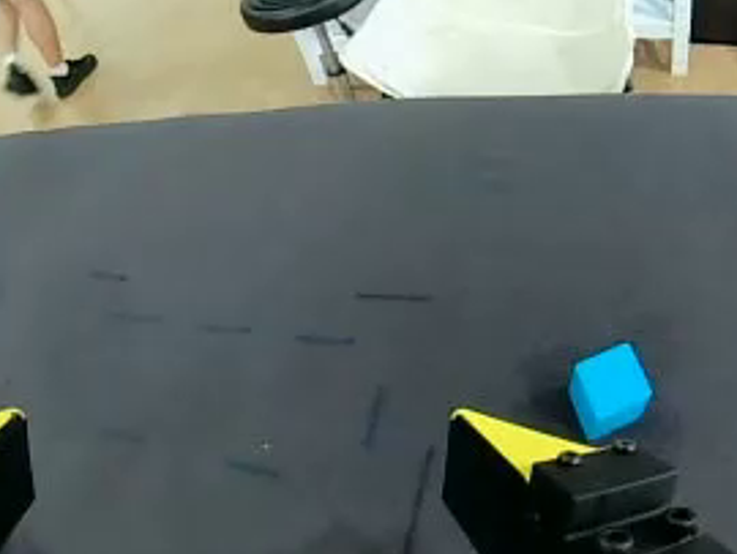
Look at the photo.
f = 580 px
- which of the spot at pixel (530,83) and the spot at pixel (571,312) does the camera see from farther away
- The spot at pixel (530,83)
- which of the spot at pixel (536,31) and the spot at pixel (241,446) does the camera see from farther away
- The spot at pixel (536,31)
- which of the spot at pixel (503,85) and the spot at pixel (634,238) does the camera see from farther away
- The spot at pixel (503,85)
- Estimate the camera's range to the spot at pixel (541,263).
- 32.5 cm
